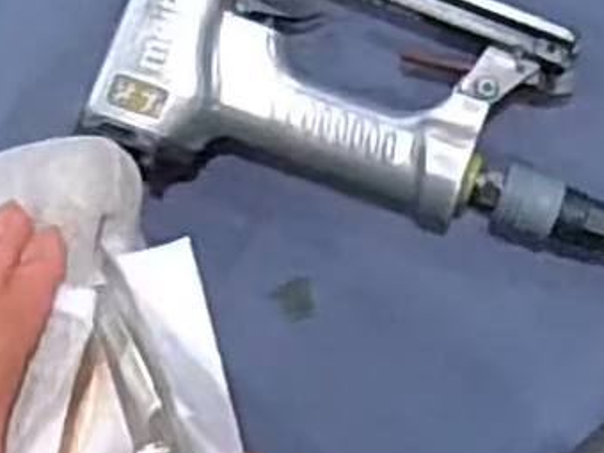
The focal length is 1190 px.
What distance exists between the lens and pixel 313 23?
55.1 centimetres

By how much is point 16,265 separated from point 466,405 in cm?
23.8

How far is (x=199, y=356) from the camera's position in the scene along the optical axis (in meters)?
0.385

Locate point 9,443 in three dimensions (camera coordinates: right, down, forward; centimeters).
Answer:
(-8.4, 6.3, 37.2)

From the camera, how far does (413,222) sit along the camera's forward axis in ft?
1.809

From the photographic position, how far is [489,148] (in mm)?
545

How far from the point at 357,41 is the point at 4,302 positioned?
0.748ft

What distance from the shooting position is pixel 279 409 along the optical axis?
0.551m

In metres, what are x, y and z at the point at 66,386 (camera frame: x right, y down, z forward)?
(-0.072, 0.049, 0.392)

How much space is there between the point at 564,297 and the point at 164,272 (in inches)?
9.09

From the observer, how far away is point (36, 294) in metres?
0.390

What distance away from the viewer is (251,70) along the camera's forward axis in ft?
1.736

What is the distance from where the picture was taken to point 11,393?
1.228 ft

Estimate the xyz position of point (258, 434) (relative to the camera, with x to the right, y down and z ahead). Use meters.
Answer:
(-0.018, 0.092, 0.549)

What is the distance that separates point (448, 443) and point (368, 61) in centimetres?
18.0

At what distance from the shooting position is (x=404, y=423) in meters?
0.552
